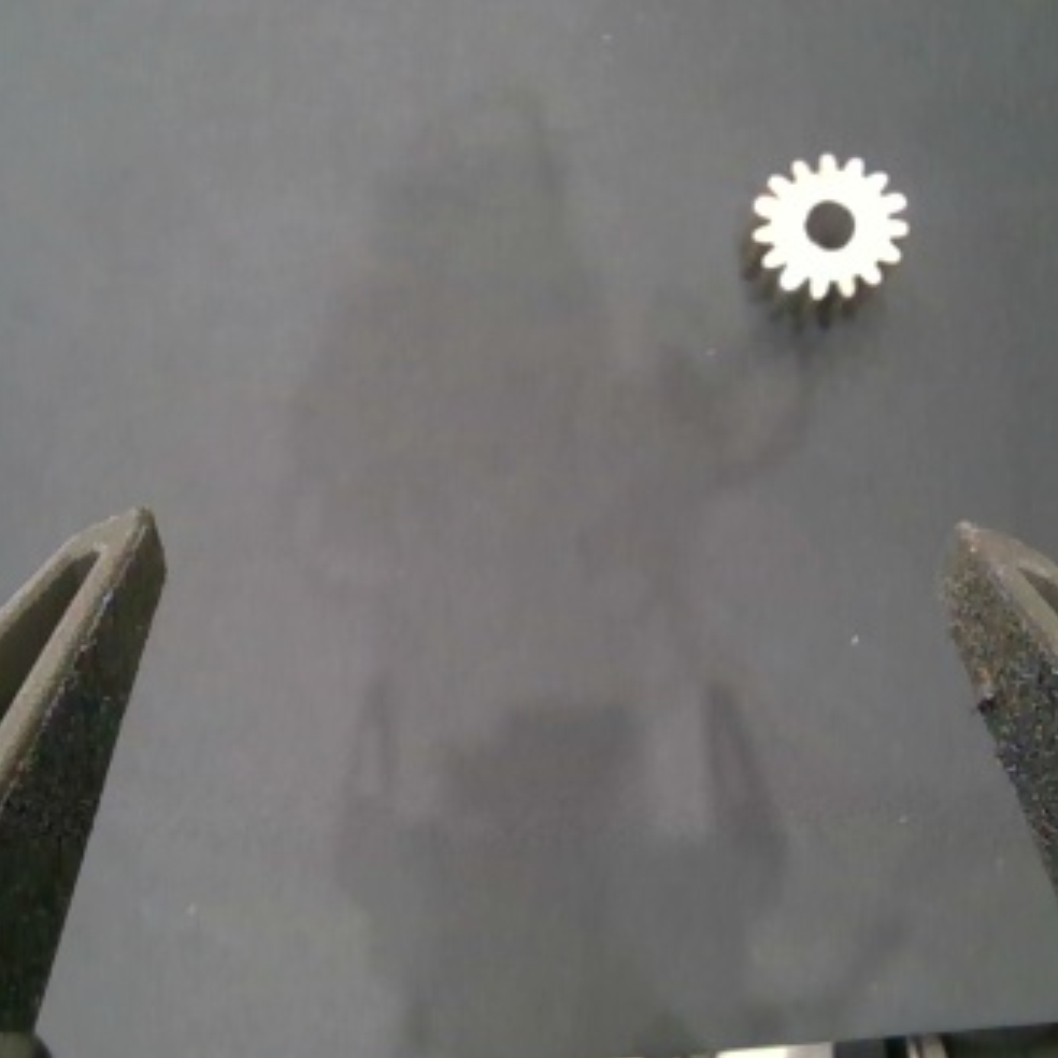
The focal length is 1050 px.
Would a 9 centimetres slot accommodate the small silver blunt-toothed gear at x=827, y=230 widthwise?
yes

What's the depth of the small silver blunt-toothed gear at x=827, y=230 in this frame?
309 millimetres

